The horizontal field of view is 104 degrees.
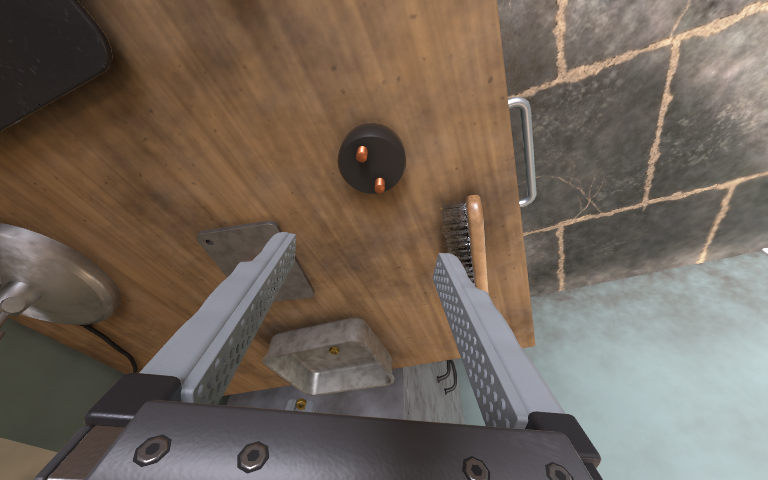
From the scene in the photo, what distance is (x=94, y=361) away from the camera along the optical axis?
1.717 ft

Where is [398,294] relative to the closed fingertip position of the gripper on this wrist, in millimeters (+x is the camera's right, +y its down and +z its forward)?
(27, 59, 211)

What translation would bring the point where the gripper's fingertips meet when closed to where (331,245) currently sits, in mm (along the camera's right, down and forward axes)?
(-47, -3, 158)

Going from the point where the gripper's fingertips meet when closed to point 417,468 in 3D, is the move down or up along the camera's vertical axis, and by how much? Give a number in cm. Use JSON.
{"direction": "down", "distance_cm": 2.9}

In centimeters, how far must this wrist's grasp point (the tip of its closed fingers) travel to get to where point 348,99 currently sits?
12.9

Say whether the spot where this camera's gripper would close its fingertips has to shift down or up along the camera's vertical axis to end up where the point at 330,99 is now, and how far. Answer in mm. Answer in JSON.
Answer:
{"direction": "up", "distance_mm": 114}

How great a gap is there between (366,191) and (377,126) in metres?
0.052

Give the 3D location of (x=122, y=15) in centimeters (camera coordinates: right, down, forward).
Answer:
(-16.7, -14.3, 19.4)

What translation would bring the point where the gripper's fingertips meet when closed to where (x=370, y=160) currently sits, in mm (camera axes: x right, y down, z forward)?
(-1, -71, 69)

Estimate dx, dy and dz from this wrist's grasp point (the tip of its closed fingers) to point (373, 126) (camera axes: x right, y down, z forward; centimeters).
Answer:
(0.1, -9.6, 6.3)

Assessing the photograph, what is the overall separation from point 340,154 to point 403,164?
49 millimetres

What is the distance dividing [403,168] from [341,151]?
5.0cm

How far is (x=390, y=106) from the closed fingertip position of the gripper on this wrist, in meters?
0.126

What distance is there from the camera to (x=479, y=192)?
0.277 m

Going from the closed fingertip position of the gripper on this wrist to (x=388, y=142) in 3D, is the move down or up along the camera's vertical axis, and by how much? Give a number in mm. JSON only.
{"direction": "up", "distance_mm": 82}

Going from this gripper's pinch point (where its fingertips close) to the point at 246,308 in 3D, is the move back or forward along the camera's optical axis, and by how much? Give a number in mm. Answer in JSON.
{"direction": "back", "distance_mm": 69}

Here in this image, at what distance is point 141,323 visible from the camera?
434mm

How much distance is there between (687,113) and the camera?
978mm

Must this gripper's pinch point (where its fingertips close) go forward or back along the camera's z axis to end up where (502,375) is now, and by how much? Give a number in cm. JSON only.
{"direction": "back", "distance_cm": 7.9}

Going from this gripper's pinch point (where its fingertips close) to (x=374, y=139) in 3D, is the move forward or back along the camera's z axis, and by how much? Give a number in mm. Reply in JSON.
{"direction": "forward", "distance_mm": 57}
